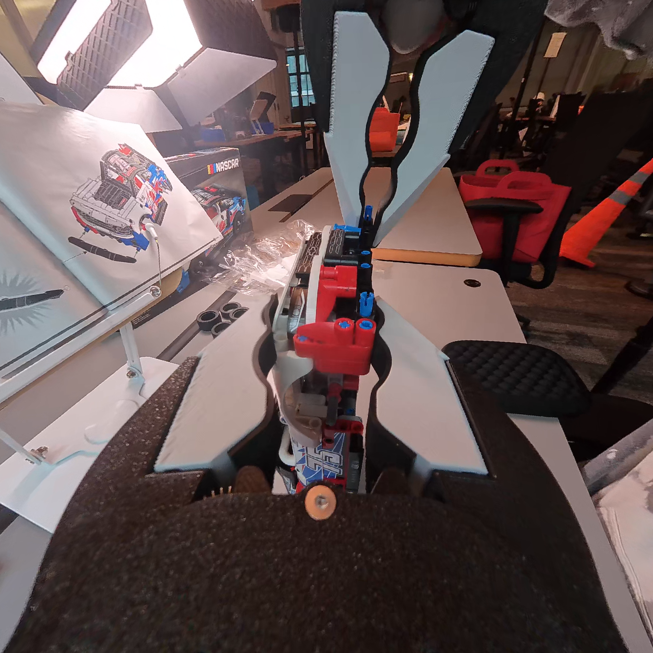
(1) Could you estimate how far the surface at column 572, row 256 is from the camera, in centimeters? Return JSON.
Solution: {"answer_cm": 203.2}
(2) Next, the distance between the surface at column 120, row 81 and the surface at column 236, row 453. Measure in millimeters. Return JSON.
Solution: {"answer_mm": 683}
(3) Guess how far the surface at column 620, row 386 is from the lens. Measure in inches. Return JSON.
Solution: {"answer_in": 47.9}
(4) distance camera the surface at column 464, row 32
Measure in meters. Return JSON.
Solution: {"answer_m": 0.108}
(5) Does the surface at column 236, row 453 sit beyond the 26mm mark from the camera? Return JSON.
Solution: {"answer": true}
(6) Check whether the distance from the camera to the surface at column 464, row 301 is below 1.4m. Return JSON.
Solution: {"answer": true}
